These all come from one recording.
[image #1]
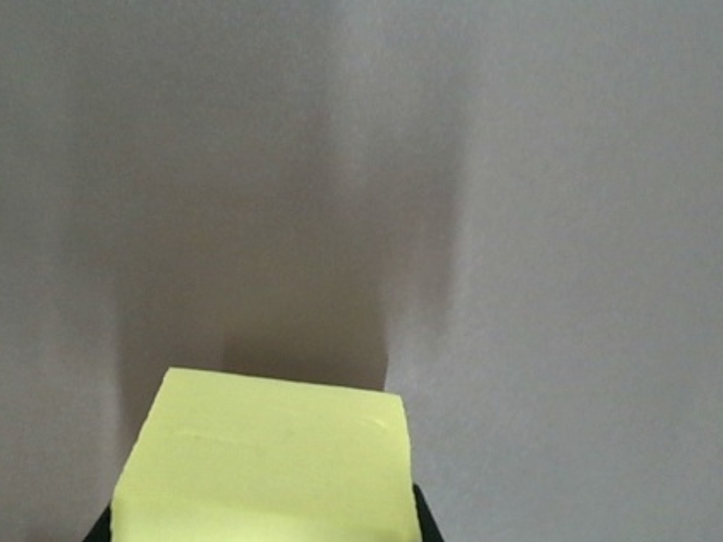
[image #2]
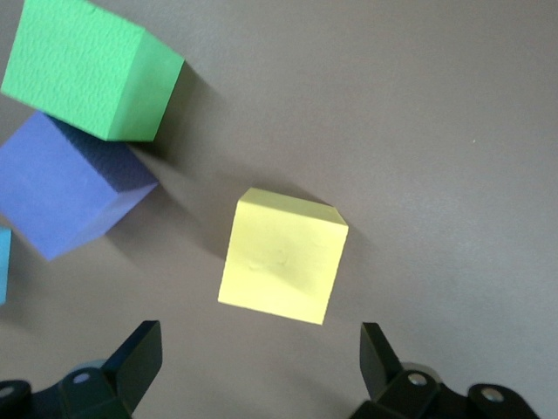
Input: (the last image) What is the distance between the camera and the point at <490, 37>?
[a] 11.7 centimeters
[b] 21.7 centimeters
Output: b
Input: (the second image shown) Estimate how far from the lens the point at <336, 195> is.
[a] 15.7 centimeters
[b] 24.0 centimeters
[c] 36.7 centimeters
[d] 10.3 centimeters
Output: b
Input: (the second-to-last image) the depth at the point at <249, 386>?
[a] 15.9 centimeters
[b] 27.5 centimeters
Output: a
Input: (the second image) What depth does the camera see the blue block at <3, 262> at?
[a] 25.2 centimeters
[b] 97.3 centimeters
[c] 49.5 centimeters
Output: a
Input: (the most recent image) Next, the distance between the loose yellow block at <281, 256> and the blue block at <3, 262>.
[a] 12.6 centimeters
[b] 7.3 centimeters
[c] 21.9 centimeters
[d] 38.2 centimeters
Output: c
